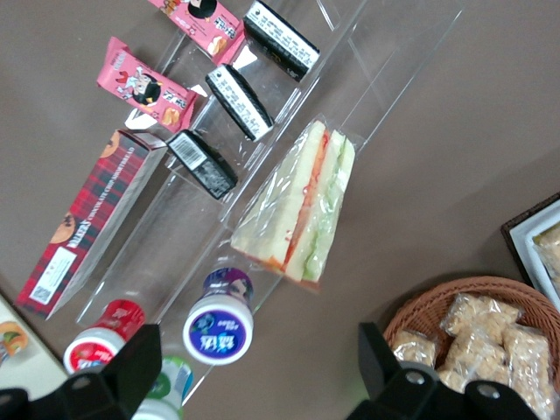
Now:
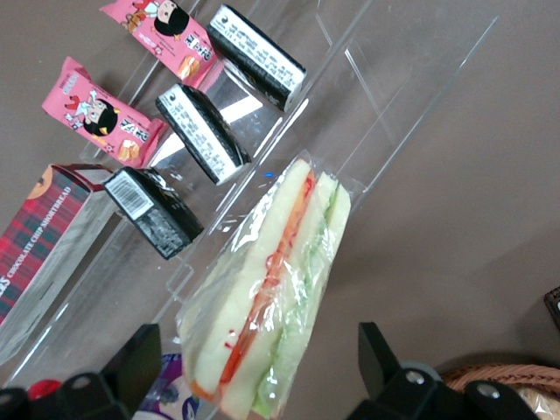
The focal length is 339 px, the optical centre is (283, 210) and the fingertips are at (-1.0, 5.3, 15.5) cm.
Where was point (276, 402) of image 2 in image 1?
[317, 272]
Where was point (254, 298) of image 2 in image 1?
[298, 213]
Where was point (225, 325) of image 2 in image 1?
[284, 227]
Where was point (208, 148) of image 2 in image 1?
[247, 113]
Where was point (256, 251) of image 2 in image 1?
[296, 184]
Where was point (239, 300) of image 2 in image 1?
[291, 213]
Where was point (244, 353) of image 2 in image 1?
[296, 245]
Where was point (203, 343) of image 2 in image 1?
[272, 238]
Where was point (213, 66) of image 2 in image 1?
[237, 44]
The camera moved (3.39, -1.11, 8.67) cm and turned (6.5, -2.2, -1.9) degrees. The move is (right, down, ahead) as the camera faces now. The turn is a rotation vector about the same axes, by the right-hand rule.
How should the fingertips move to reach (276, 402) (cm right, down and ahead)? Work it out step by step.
Match in image 1: (317, 272)
Lens distortion: small
With the camera's turn undone = (317, 272) rotated by (-6.5, 2.2, 1.9) degrees = (329, 315)
Shift in y = 315 − 402 = -87 px
Pixels from centre = 315 − 210 = 105 px
Depth = (focal length × move down − pixels from centre × move ahead) ÷ shift = (339 × (-1.11) − 105 × 8.67) ÷ (-87) = (-376.29 − 910.35) ÷ (-87) = -1286.64 ÷ (-87) = 14.8 cm
Right of the camera = (x − centre x) × depth ÷ focal length = (276 − 283) × 14.8 ÷ 339 = -0.3 cm
Down from the camera = (y − centre y) × depth ÷ focal length = (402 − 210) × 14.8 ÷ 339 = 8.4 cm
Offset = (right, down, depth) − fingertips = (-0.3, 8.4, 14.8) − (-1.0, 5.3, 15.5) = (0.7, 3.1, -0.7) cm
Between the fingers? no
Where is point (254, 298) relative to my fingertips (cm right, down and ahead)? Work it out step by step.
Match in image 1: (298, 213)
Lens distortion: small
With the camera's turn undone = (298, 213) rotated by (-6.5, 2.2, 1.9) degrees = (310, 252)
Shift in x = 310 − 254 = 56 px
Pixels from centre = 310 − 283 = 27 px
Depth = (focal length × move right − pixels from centre × move ahead) ÷ shift = (339 × 3.39 − 27 × 8.67) ÷ 56 = (1149.21 − 234.09) ÷ 56 = 915.12 ÷ 56 = 16.3 cm
Right of the camera = (x − centre x) × depth ÷ focal length = (254 − 283) × 16.3 ÷ 339 = -1.4 cm
Down from the camera = (y − centre y) × depth ÷ focal length = (298 − 210) × 16.3 ÷ 339 = 4.2 cm
Offset = (right, down, depth) − fingertips = (-1.4, 4.2, 16.3) − (-1.0, 5.3, 15.5) = (-0.4, -1.1, 0.8) cm
Between the fingers? maybe
